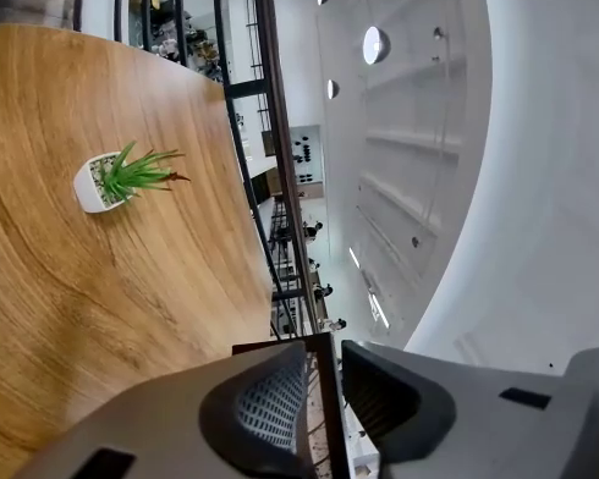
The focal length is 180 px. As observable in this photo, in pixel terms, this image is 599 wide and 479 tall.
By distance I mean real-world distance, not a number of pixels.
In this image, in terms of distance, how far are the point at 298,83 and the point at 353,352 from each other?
6.23 m

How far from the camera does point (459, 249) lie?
117.9 cm

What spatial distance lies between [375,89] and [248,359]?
570.7 centimetres

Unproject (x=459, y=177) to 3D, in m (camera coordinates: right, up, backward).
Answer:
(1.116, 0.467, -1.010)

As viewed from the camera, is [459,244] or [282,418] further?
[459,244]

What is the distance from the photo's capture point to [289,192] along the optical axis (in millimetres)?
912

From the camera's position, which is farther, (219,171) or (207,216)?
(219,171)

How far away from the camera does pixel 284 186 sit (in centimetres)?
90.0

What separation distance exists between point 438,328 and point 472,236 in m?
1.60

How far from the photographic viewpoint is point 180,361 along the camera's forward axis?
0.24m

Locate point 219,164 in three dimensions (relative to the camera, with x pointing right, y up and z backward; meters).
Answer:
(-0.247, 0.230, -0.536)

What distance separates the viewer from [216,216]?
0.49 meters

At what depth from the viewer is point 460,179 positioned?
3.286 feet

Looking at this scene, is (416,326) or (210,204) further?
(416,326)

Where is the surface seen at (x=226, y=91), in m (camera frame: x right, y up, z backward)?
(-0.316, 0.622, -0.652)

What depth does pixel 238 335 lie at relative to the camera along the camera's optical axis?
1.597ft

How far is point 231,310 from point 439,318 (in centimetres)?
244.3

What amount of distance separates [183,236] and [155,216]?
0.259 feet

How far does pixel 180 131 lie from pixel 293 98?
5784 mm

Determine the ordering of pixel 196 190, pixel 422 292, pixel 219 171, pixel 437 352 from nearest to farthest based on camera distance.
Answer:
pixel 196 190 → pixel 219 171 → pixel 422 292 → pixel 437 352

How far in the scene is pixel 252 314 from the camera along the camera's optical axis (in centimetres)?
64.4

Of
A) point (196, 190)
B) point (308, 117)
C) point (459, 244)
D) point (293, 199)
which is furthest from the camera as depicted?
point (308, 117)

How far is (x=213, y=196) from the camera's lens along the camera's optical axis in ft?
1.57
